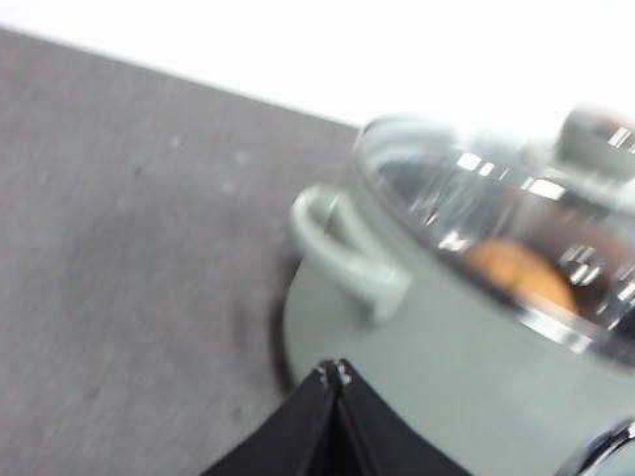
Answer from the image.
Determine whether pixel [463, 315] or pixel [66, 66] is closer to the camera. Answer: Pixel [463, 315].
If I drew a straight line from pixel [210, 401] to pixel [408, 382], how long would it be, in inches? Answer: 4.7 inches.
Is pixel [210, 401] less than 5.5 inches from the camera? True or false? Answer: False.
What margin of depth does pixel [631, 46] have over pixel [408, 382], in inches? Answer: 22.1 inches.
How far away from the viewer does pixel [0, 217] sit, in inches? Answer: 15.9 inches.
Measure how far pixel [332, 1] and pixel [631, 46] are from each other. Give it in inches. Answer: 16.5 inches.
Report the point-to-point distance between pixel [66, 66] and pixel [0, 217]. Give it in inches. Answer: 13.1 inches.
